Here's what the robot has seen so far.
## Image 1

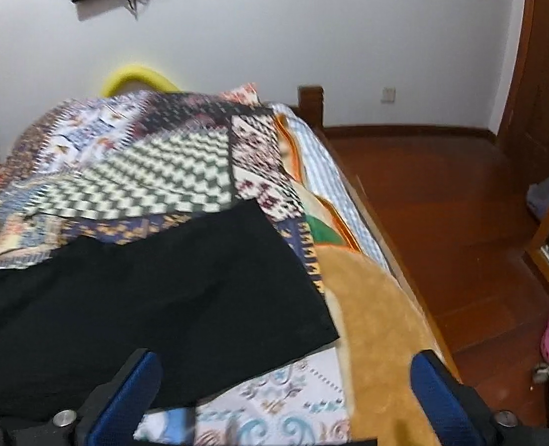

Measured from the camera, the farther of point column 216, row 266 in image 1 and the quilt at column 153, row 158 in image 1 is the quilt at column 153, row 158 in image 1.
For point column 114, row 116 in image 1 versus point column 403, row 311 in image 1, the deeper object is point column 114, row 116 in image 1.
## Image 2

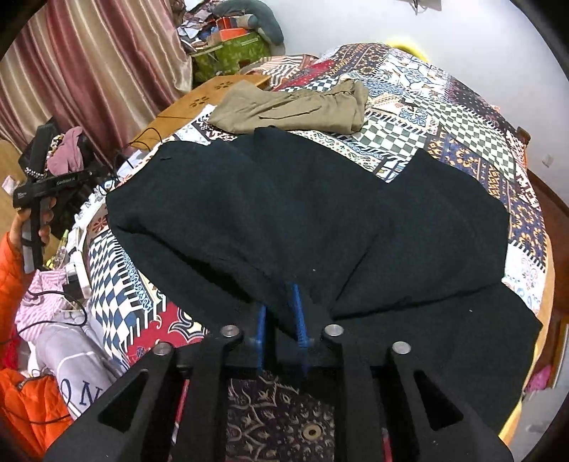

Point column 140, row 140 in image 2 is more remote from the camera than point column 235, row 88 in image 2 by 7.1 inches.
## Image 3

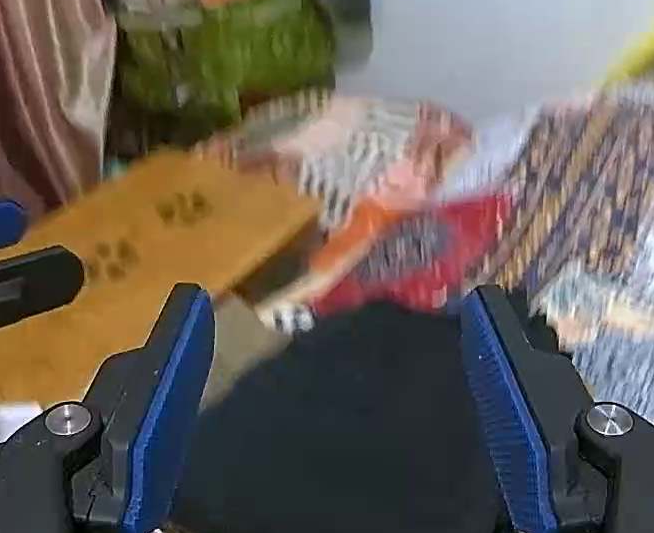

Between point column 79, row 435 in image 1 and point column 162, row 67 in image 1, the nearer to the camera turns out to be point column 79, row 435 in image 1.
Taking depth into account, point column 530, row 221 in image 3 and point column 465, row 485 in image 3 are 13.2 inches apart.
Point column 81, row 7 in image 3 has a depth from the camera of 61.2 inches.
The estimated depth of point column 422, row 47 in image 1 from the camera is 52.5 inches.
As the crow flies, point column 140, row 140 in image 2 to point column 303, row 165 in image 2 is 28.0 inches.
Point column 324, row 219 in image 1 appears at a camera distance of 14.6 inches.
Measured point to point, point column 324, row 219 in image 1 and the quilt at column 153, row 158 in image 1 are 10.6 inches apart.
